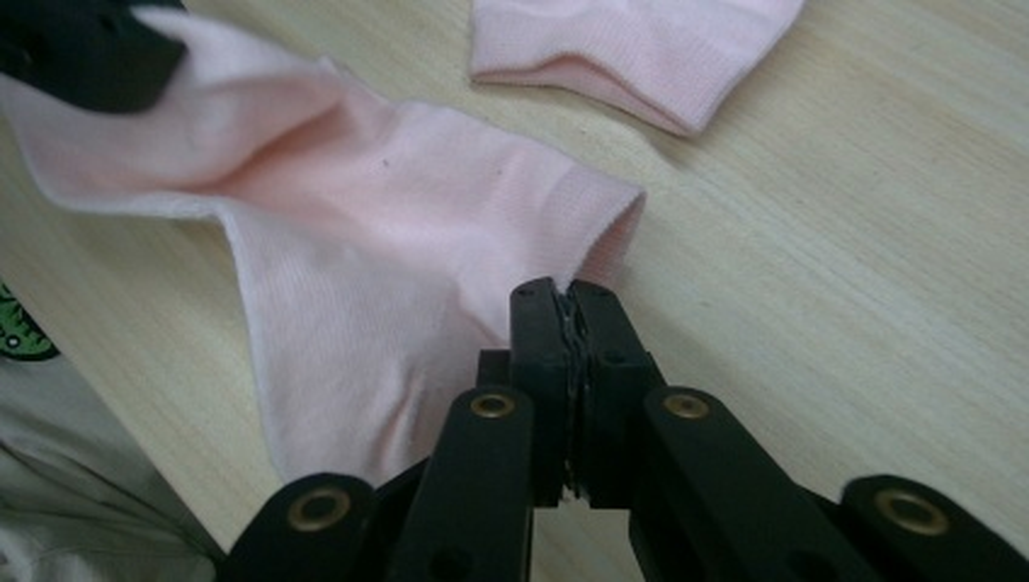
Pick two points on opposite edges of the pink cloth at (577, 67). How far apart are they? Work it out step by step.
Actual span ≈ 6.9 cm
Opposite edges: (472, 67), (751, 67)
Span in pixels = 751 - 472 = 279 px
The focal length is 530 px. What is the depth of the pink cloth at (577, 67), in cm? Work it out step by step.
Distance = focal length · actual span / span in pixels = 530 · 6.9 / 279 = 13.1 cm
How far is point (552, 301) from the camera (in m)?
0.088
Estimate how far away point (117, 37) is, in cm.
8.7
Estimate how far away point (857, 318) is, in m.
0.115
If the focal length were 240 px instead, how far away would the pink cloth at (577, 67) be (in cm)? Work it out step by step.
Distance = focal length · actual span / span in pixels = 240 · 6.9 / 279 = 5.9 cm
